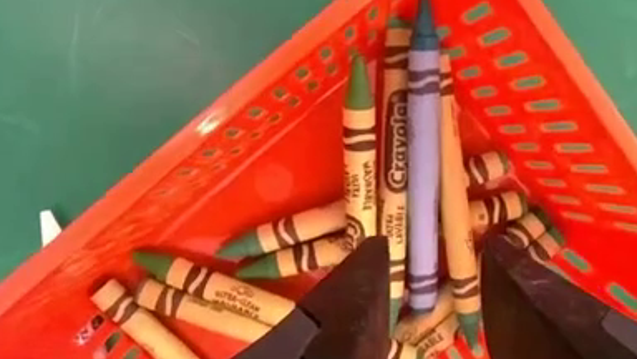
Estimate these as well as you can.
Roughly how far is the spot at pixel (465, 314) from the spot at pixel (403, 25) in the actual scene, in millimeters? 85 mm
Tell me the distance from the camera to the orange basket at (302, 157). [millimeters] 167 mm
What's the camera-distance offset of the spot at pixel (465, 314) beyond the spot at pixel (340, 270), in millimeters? 68 mm
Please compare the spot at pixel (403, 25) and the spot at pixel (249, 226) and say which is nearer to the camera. the spot at pixel (403, 25)
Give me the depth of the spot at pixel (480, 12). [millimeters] 121 mm
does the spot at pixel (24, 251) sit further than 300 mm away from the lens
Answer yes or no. no
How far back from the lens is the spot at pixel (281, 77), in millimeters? 111 mm
